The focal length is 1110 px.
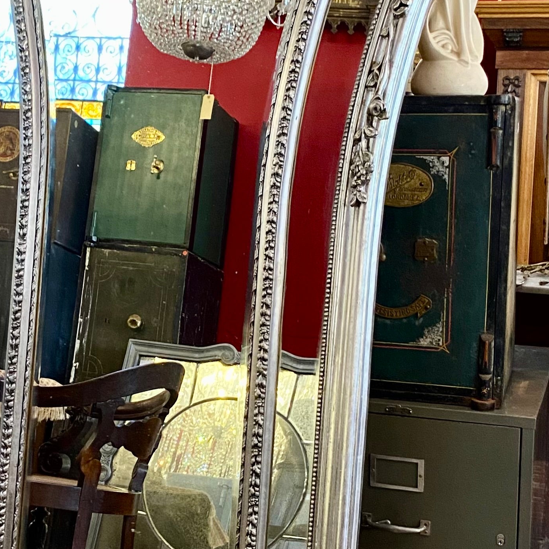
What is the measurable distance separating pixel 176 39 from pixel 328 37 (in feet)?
1.14

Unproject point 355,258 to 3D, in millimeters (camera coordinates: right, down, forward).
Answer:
(161, -33, 2257)

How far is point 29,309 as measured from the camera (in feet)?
7.93

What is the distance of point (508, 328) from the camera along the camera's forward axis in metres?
2.56

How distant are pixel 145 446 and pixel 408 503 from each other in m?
0.59

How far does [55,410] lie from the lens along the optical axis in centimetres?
242

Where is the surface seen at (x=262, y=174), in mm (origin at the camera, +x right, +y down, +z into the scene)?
(-27, -207, 2308)

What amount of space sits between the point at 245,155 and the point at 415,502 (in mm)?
836

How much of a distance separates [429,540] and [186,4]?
4.18 feet

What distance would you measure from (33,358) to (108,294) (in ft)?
0.71

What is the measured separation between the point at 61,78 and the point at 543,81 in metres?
4.76

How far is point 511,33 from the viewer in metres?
6.57

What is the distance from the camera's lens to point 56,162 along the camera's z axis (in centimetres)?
243

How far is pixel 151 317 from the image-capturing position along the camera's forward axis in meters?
2.40

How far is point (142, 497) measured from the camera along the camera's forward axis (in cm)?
237

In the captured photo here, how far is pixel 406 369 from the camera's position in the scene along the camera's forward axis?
2.49 metres

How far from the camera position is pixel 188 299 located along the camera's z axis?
2.36 meters

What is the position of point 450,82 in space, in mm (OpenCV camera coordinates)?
(393, -431, 2535)
